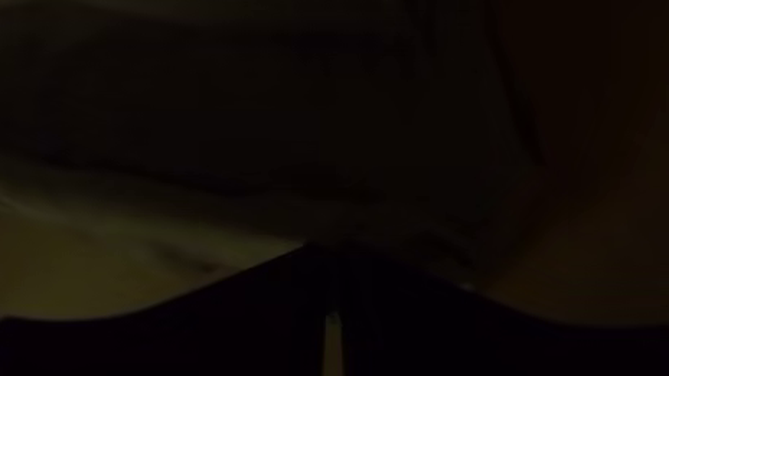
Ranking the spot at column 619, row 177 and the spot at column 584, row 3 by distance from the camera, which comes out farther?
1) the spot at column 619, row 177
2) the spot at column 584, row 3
1) the spot at column 619, row 177
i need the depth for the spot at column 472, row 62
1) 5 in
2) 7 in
1) 5 in
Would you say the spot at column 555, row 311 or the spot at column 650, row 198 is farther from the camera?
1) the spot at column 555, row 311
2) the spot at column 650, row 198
1) the spot at column 555, row 311
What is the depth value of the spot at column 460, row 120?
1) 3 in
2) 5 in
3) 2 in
2) 5 in
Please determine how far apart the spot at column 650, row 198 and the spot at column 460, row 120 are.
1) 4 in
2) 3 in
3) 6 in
1) 4 in
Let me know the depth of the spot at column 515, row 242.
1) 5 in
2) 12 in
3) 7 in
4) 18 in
3) 7 in
